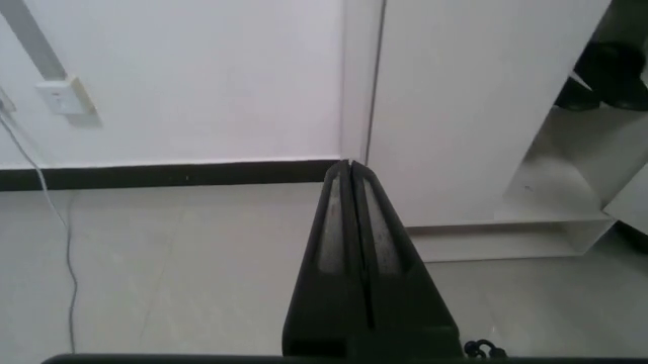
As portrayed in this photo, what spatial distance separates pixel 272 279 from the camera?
1.681 ft

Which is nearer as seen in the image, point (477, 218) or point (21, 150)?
point (477, 218)

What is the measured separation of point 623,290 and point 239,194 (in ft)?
2.136

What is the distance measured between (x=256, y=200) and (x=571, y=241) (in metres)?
0.548

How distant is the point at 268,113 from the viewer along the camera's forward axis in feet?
1.790

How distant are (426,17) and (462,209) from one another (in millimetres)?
256

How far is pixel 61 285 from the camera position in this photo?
0.508 m

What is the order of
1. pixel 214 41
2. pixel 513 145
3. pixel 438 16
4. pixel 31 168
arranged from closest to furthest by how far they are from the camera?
pixel 438 16, pixel 513 145, pixel 214 41, pixel 31 168

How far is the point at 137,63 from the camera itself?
47.9cm

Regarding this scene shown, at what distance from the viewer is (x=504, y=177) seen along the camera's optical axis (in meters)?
0.393

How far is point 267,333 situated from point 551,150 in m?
0.542

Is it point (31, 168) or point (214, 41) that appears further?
point (31, 168)

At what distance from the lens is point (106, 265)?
1.735 ft

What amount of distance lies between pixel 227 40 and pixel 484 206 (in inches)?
16.55

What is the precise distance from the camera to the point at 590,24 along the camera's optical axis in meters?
0.276

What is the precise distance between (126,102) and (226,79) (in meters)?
0.169

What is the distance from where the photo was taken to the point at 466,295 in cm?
49.5

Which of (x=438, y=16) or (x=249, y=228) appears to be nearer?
(x=438, y=16)

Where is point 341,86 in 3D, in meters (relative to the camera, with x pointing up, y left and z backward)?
(0.158, -0.030, -0.521)

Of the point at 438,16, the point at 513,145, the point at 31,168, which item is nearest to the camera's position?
the point at 438,16

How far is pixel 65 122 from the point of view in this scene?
21.09 inches

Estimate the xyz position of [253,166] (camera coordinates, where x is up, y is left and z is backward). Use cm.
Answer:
(3.6, 12.8, -60.9)

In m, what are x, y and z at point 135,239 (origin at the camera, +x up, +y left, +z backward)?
(-0.091, 0.321, -0.559)
